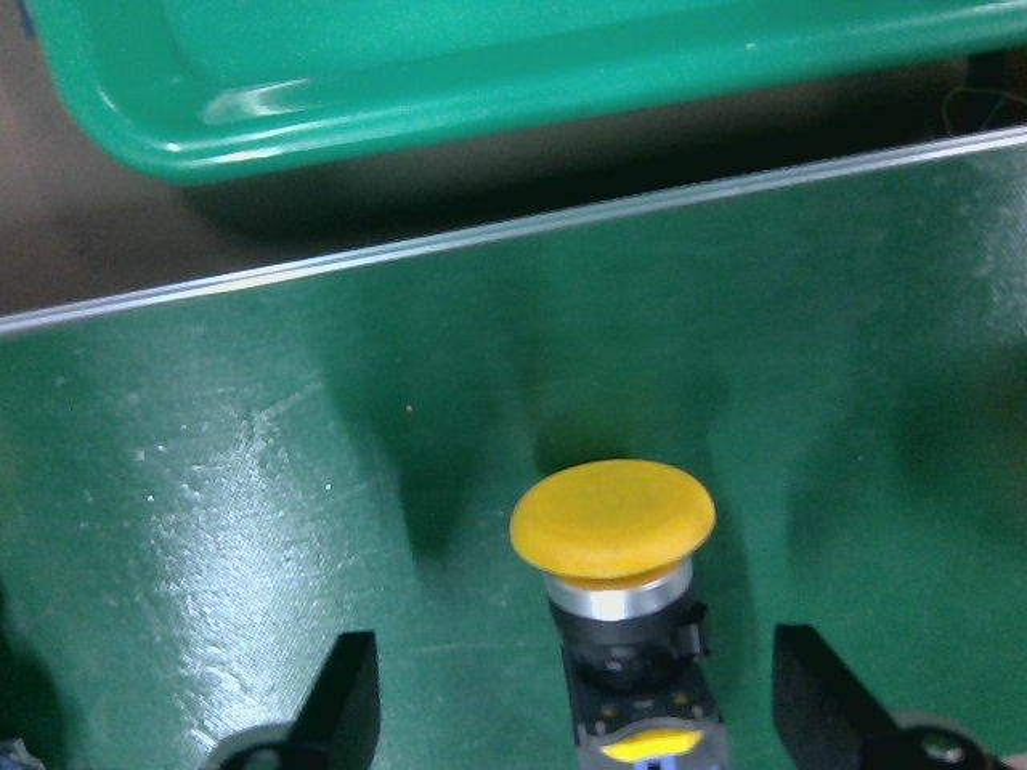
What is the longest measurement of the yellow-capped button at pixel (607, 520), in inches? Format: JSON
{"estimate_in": 1.5}
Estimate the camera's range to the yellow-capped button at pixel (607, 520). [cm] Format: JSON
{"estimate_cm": 13.8}
